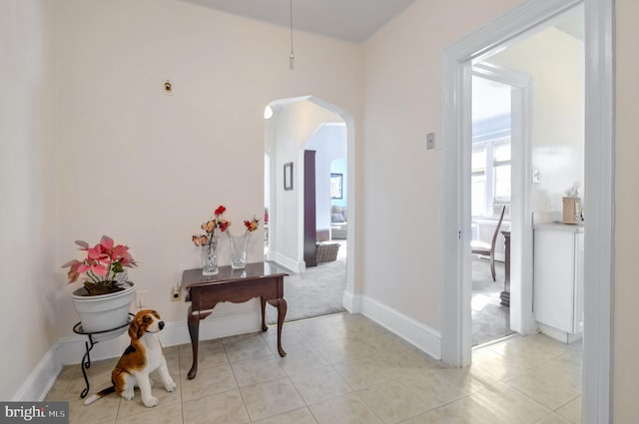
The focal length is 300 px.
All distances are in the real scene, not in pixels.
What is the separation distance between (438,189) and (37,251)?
101 inches

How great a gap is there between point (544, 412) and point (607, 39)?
72.3 inches

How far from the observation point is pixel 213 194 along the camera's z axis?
246cm

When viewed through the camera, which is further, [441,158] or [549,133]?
[549,133]

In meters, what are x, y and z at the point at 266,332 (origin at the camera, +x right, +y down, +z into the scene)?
(-0.46, 1.04, 2.58)

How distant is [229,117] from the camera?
8.19ft

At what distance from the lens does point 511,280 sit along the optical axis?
8.71 ft

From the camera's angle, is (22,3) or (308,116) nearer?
(22,3)

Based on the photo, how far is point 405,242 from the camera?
2.47 meters

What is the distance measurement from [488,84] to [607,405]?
89.6 inches

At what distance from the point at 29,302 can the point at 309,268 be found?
3635 mm

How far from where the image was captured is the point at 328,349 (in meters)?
2.27

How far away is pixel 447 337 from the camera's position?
2068 millimetres

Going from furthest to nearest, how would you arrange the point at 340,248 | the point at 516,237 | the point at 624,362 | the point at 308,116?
the point at 340,248, the point at 308,116, the point at 516,237, the point at 624,362

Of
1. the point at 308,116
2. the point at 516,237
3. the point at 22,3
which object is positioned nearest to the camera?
the point at 22,3

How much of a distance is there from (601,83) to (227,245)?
248 centimetres

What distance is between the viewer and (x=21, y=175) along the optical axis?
1.57m

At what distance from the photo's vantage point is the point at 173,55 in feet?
7.61

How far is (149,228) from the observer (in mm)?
2275

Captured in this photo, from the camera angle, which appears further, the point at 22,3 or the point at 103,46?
the point at 103,46

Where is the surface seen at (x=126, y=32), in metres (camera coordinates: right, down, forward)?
(-1.42, -1.32, 2.20)

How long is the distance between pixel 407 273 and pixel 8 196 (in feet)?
8.22

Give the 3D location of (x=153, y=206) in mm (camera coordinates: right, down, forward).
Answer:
(-1273, -46, 2285)
